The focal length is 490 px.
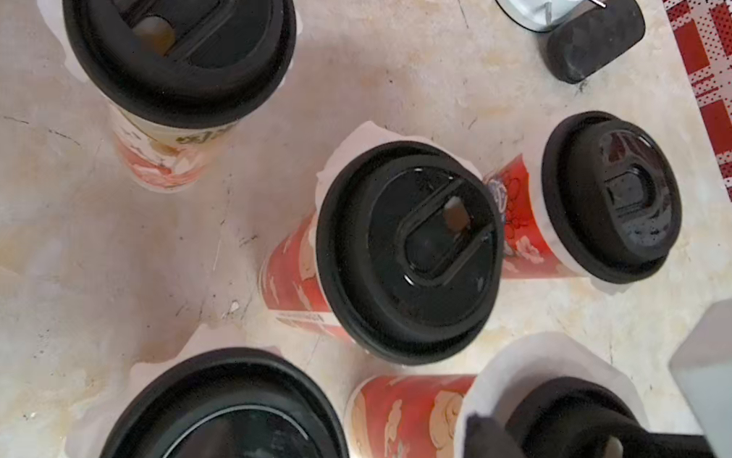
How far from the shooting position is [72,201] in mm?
311

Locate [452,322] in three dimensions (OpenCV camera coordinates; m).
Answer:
(0.034, 0.034, 0.205)

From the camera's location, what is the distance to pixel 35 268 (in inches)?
11.72

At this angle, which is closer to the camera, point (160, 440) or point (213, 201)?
point (160, 440)

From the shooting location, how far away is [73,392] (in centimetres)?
29.8

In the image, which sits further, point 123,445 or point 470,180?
point 470,180

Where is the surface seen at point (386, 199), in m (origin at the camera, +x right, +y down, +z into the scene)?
(0.008, -0.012, 0.200)

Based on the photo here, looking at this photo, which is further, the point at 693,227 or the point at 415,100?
the point at 693,227

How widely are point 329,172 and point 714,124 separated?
2.325 ft

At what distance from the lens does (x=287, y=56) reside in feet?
0.658

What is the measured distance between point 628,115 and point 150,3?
1.832 feet

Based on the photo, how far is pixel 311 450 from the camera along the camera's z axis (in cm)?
17.0

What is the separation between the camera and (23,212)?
299mm

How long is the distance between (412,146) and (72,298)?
23.4cm

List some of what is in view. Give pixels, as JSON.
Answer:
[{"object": "milk tea cups", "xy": [297, 265]}]

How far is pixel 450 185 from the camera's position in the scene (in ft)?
0.689

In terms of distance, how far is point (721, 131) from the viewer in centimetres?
69.5

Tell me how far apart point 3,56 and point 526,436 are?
1.216 ft
